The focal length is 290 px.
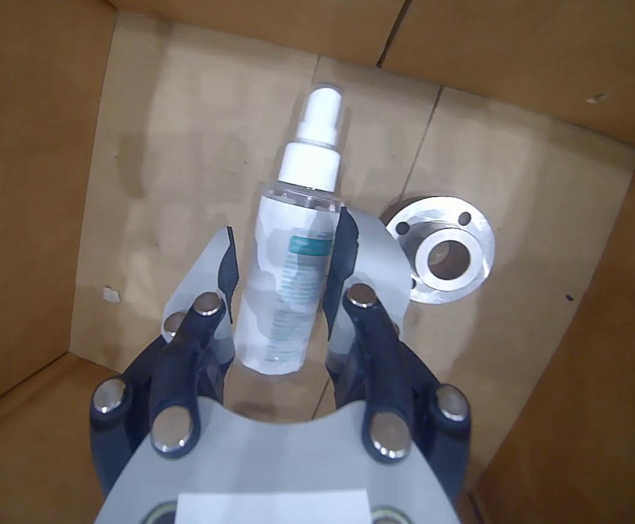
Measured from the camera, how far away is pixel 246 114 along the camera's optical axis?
142 millimetres

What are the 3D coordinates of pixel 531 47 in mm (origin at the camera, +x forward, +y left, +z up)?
(93, -74, 73)

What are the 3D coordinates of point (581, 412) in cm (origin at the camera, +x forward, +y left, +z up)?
(14.4, -12.5, -7.2)

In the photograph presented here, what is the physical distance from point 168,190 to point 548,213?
206 millimetres

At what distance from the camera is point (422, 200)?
0.14 m

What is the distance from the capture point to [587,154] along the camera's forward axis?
145 mm

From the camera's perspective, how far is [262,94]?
140mm

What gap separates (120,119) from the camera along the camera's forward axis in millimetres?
143

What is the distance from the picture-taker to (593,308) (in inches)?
6.08

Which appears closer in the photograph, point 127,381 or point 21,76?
point 127,381

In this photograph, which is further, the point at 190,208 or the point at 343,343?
the point at 190,208

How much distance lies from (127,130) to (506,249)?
219mm

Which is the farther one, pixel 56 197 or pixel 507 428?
pixel 507 428

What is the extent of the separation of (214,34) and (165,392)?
0.16 m

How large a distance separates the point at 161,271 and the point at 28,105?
10.3 centimetres

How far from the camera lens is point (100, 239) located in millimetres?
162

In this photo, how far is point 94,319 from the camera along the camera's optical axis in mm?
176
